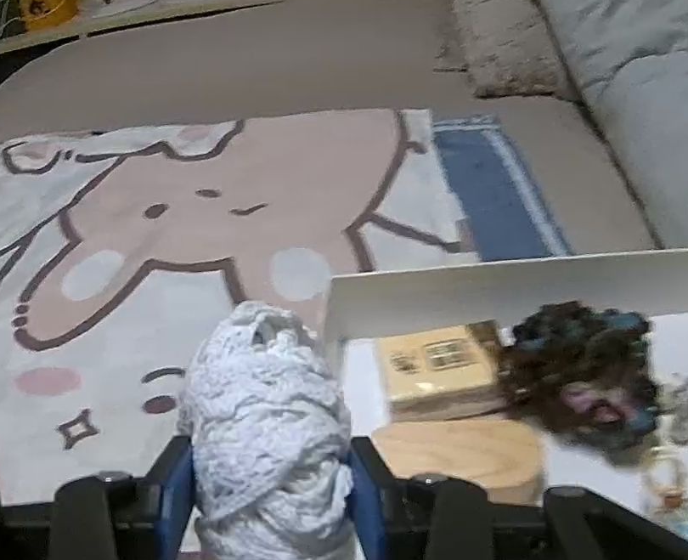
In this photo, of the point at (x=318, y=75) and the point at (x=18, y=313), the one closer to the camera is the point at (x=18, y=313).
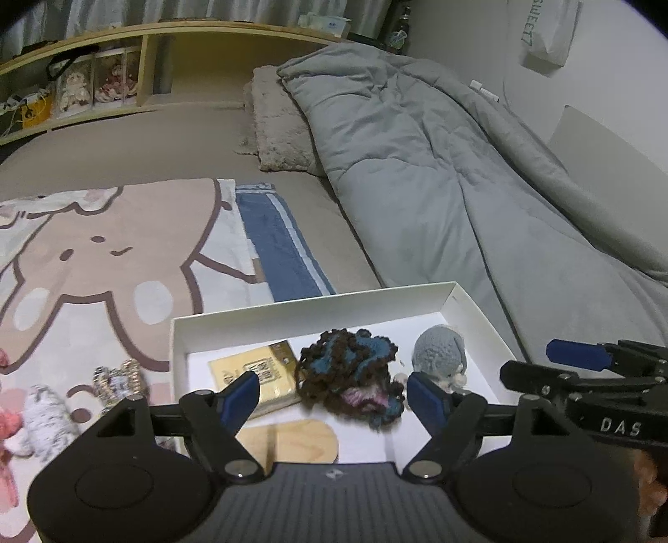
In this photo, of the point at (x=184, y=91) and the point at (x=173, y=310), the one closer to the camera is the point at (x=173, y=310).
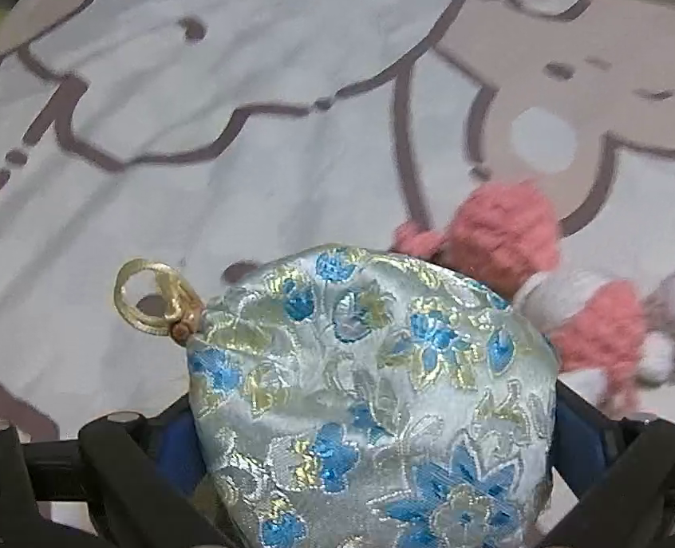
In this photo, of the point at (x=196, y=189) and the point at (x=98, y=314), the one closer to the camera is the point at (x=98, y=314).
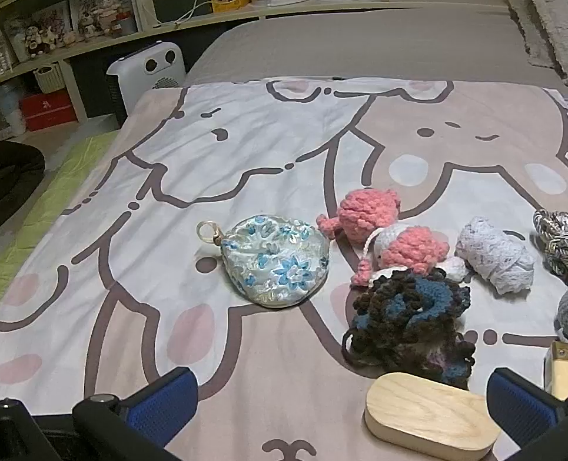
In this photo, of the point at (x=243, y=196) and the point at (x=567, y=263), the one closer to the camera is the point at (x=567, y=263).
